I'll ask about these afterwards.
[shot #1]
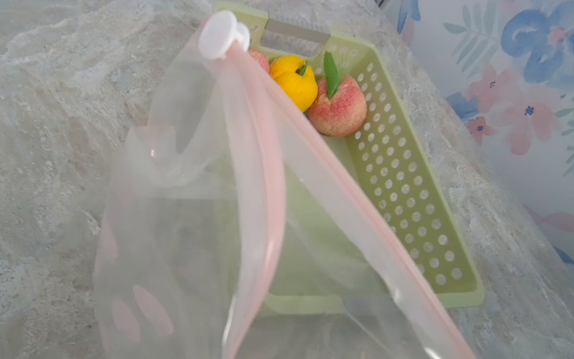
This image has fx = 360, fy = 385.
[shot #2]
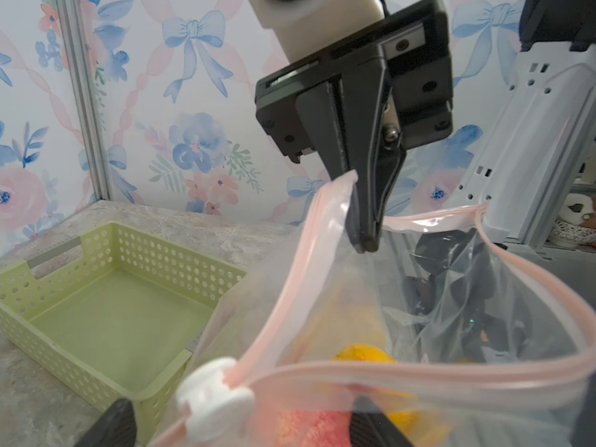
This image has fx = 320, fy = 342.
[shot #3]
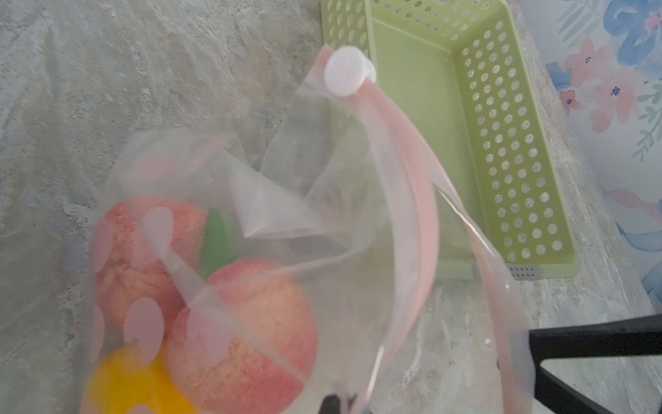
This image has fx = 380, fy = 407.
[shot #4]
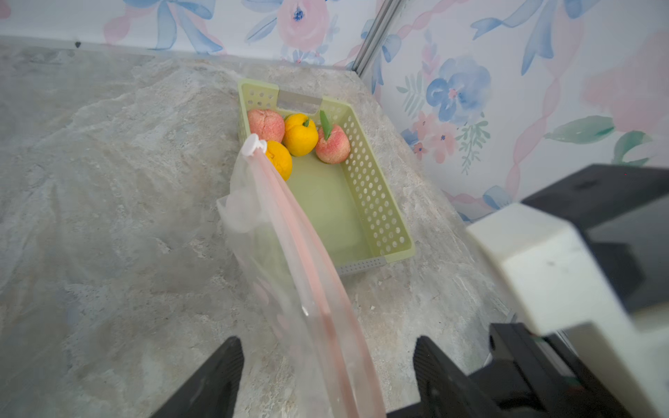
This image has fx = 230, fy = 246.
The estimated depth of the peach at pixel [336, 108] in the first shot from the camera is 16.9 inches.
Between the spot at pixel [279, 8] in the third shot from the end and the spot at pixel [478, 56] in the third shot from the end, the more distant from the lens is the spot at pixel [478, 56] in the third shot from the end.
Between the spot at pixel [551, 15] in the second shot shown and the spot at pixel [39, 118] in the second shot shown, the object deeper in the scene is the spot at pixel [39, 118] in the second shot shown.
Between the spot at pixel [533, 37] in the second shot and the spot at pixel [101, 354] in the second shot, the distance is 23.9 inches.
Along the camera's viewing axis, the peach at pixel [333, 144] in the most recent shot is 16.5 inches out.
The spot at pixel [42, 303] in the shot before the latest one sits 8.3 inches from the camera.
